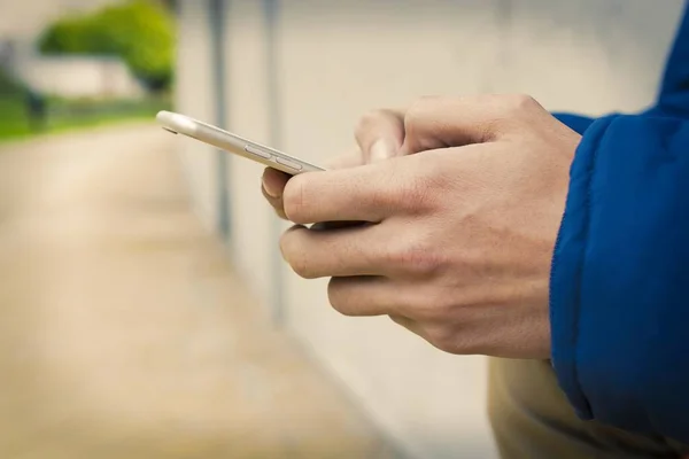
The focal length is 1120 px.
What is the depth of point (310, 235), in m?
0.473
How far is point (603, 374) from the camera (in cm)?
41.0
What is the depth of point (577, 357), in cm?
41.3
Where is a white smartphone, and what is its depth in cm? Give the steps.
Location: (233, 144)
Edges: (156, 116), (322, 170)
Apparent span = √((322 − 156)² + (170 − 116)²) = 175 px
Actual span ≈ 7.2 cm
Depth = focal length × actual span / apparent span = 1120 × 7.2 / 175 = 46.1 cm
